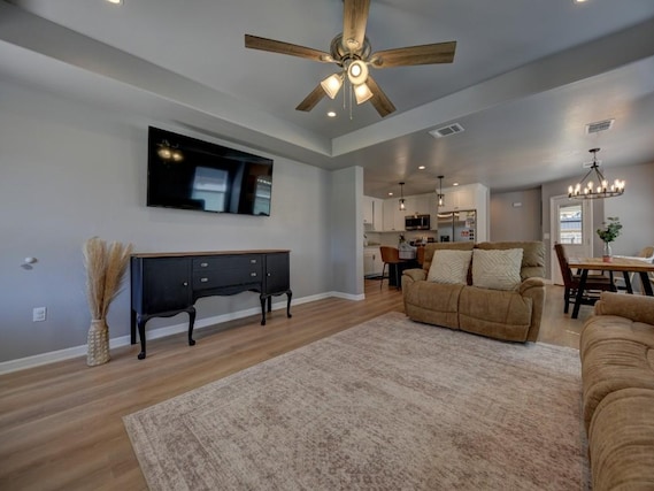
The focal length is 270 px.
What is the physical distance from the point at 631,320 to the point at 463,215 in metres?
4.88

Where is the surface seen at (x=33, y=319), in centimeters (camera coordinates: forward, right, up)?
(247, -255, -64)

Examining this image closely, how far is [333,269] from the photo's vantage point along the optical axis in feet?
16.7

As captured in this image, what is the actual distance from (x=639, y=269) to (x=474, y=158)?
8.16ft

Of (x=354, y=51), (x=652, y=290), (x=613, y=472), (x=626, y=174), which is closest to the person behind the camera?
(x=613, y=472)

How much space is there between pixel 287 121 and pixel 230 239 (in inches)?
70.9

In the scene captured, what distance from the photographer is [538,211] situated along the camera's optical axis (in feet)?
20.9

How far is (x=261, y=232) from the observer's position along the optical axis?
162 inches

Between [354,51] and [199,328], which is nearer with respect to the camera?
[354,51]

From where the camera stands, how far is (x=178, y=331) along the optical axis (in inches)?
128

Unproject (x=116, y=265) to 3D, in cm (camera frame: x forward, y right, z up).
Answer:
(261, -196, -18)

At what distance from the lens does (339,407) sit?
1664mm

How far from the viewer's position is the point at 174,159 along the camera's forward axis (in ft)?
10.1

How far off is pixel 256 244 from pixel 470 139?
334 centimetres

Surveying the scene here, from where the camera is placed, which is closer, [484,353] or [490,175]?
[484,353]

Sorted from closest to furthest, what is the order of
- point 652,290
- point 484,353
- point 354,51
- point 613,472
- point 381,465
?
point 613,472, point 381,465, point 354,51, point 484,353, point 652,290

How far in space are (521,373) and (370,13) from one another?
2929mm

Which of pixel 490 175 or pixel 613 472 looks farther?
pixel 490 175

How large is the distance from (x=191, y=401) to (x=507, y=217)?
7.97 m

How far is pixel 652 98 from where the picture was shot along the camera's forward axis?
7.99 feet

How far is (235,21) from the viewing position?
2.07m

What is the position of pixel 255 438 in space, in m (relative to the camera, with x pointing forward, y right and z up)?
(1.43, -0.37, -1.02)

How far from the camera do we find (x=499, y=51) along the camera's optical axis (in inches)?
88.0
